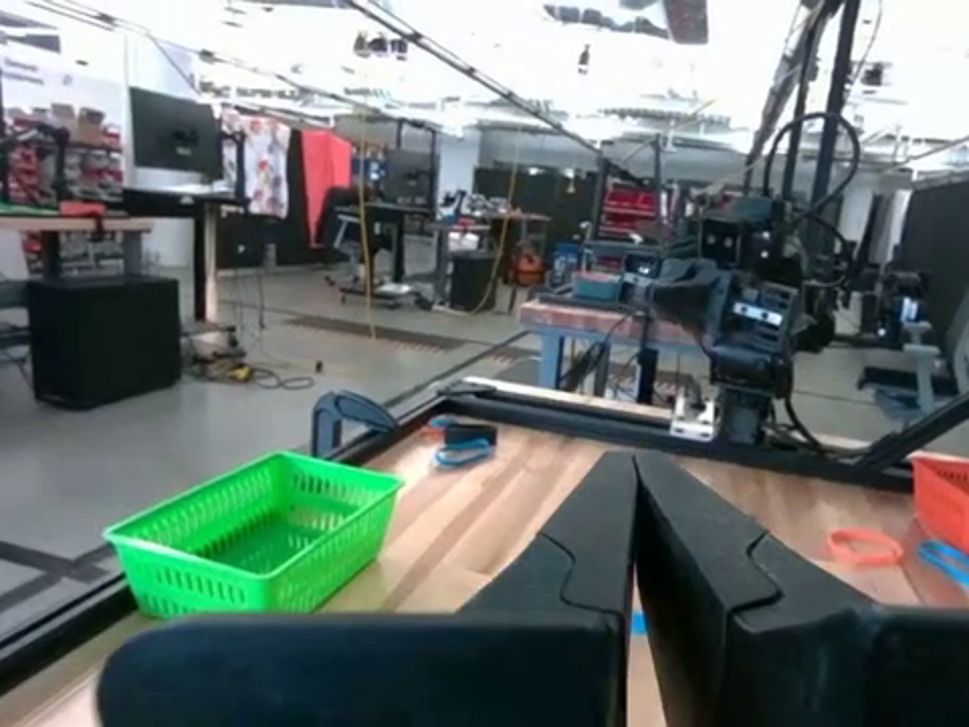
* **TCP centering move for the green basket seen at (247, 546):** 9.7 inches left, 8.7 inches down
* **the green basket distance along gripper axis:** 11.6 inches
